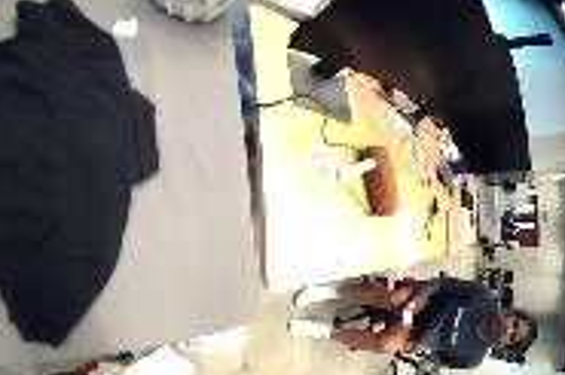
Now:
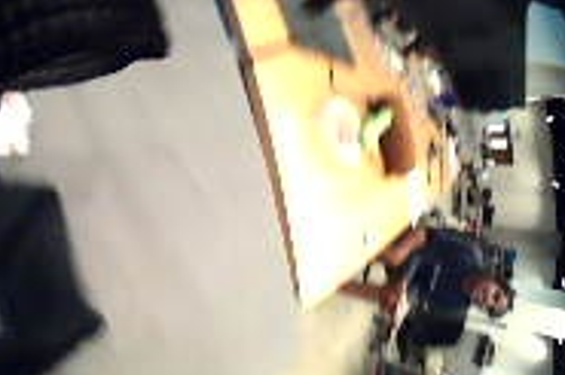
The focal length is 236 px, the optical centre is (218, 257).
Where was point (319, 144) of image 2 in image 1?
[300, 170]
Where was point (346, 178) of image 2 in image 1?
[324, 201]
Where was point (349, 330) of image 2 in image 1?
out of view
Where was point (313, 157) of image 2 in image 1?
[293, 177]
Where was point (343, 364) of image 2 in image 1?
out of view
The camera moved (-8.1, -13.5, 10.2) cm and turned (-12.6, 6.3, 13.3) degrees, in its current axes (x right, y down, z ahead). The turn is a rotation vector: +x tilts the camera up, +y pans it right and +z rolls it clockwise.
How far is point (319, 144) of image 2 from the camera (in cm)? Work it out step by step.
Match in image 1: (300, 170)
Lens distortion: too large to triangulate
Depth by eye ≈ 30.2 cm
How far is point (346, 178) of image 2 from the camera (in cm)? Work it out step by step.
Match in image 1: (324, 201)
Lens distortion: too large to triangulate
Depth by eye ≈ 35.2 cm
